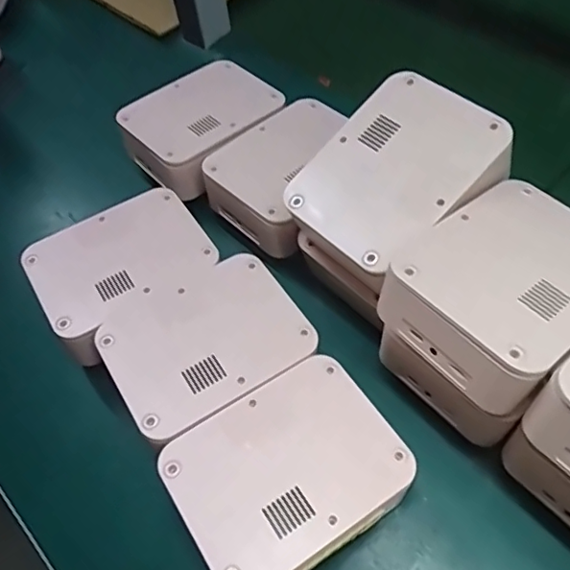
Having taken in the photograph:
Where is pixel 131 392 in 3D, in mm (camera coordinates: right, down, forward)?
(-95, 67, 354)

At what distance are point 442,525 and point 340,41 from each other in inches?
22.32

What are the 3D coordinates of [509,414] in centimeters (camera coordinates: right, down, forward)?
(12.0, 6.9, 30.3)

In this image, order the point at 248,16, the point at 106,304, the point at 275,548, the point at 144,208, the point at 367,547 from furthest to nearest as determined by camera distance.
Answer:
the point at 248,16 → the point at 144,208 → the point at 106,304 → the point at 367,547 → the point at 275,548

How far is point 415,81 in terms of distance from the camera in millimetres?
380

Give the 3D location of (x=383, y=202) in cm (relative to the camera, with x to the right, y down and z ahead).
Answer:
(6.1, -5.1, 35.0)

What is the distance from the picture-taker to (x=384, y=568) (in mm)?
341

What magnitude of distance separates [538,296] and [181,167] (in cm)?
28.7

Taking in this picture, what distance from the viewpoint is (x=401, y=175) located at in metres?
0.356

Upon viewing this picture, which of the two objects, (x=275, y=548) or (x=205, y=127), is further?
(x=205, y=127)

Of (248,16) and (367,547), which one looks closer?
(367,547)

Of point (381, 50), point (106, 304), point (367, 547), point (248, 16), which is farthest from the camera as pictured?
point (381, 50)

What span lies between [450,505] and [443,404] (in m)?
0.063

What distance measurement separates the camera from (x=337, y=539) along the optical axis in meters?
0.306

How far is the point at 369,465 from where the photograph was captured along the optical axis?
1.058 feet

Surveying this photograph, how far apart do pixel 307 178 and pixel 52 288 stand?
0.649 ft

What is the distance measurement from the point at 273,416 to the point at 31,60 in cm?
56.7

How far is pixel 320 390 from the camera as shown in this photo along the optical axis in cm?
35.3

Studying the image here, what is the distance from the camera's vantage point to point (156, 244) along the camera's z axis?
42.6 cm

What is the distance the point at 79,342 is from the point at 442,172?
266mm

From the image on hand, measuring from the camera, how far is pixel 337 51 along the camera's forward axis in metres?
0.697

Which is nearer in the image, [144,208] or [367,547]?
[367,547]

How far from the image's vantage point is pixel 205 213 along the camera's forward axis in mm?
491
